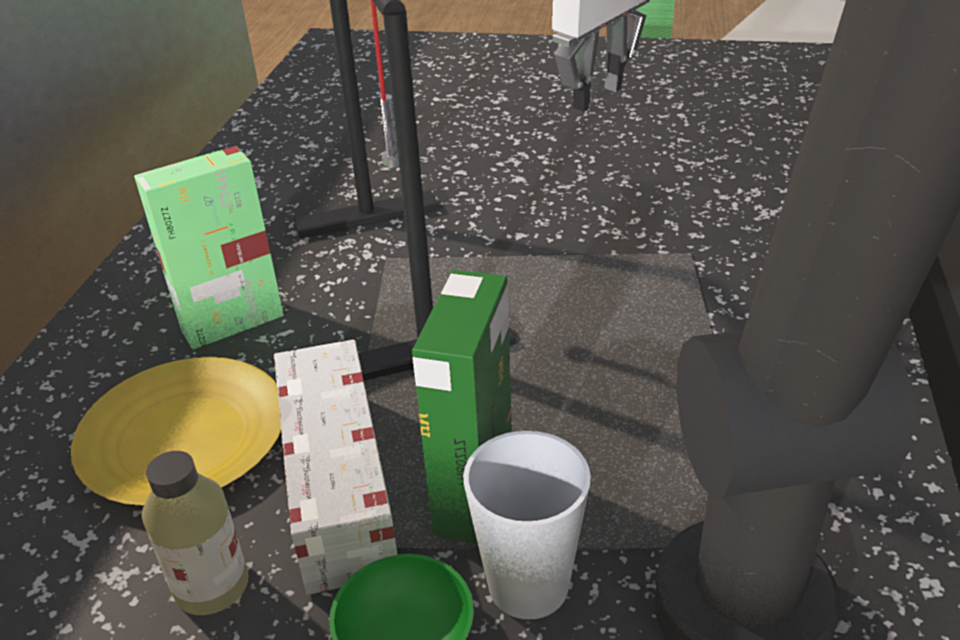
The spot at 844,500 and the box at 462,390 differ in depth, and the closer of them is the box at 462,390.
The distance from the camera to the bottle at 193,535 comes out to 60.1 centimeters.
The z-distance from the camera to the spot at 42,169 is 108.1 centimeters.
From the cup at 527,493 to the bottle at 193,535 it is 22.3 centimeters.
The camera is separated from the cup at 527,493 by 64.5 centimeters.
